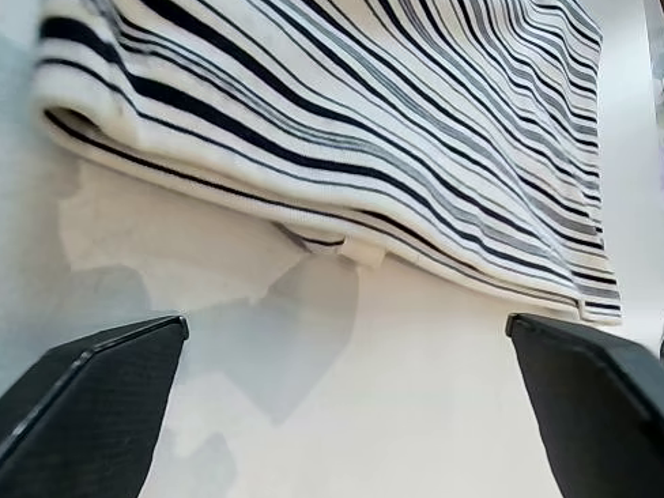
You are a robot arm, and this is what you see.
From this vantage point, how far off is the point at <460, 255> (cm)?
It's 17.4 cm away.
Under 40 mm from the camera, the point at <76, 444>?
No.
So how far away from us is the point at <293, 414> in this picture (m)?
Looks like 0.123 m.
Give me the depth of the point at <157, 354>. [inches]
It's 3.4 in away.
